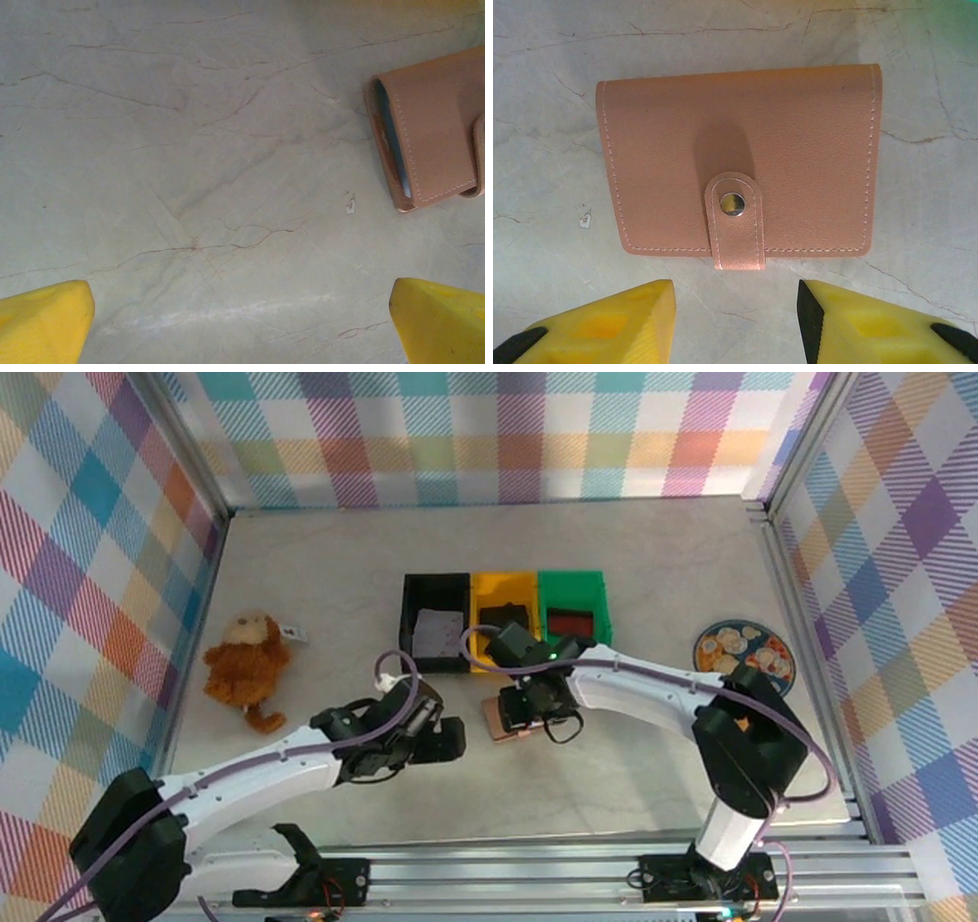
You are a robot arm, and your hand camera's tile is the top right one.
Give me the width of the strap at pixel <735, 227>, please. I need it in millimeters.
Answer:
22 mm
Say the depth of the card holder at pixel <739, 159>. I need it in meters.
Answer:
0.110 m
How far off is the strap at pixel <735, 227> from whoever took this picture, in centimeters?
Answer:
11.6 cm
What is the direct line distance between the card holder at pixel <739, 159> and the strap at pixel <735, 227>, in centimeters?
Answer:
2.7 cm
